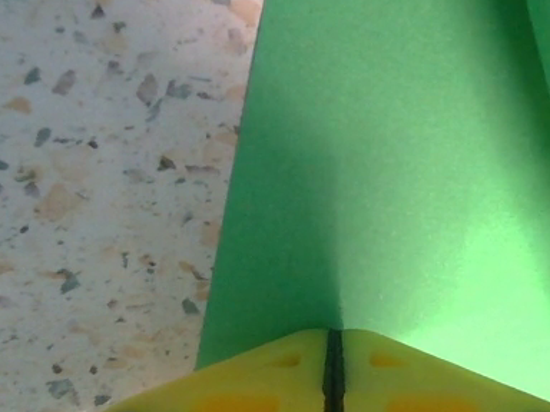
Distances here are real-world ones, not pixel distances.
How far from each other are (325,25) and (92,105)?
0.030m

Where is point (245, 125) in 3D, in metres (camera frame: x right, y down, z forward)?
(-0.004, -0.011, 0.073)

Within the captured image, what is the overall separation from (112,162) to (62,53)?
1.4cm

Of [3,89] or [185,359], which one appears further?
[185,359]

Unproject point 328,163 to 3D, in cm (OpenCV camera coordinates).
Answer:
(0.8, -0.6, 7.8)

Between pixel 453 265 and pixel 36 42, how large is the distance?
6.9 centimetres

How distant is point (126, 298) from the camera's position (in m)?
0.080

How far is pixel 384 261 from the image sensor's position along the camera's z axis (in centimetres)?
8.8

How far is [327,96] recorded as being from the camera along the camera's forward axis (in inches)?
2.87

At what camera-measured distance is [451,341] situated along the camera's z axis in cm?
10.2

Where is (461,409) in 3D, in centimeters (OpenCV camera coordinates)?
(2.3, 2.5, 6.8)

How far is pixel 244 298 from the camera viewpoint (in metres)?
0.085

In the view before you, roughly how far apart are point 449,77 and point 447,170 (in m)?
0.015

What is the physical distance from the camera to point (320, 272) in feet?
0.283

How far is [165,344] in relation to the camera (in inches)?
3.37

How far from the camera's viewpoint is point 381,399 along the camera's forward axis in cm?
6.9

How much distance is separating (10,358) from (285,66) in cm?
5.3

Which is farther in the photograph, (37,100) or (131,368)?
(131,368)

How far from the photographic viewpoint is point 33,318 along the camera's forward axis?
0.078m

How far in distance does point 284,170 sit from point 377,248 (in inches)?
0.82
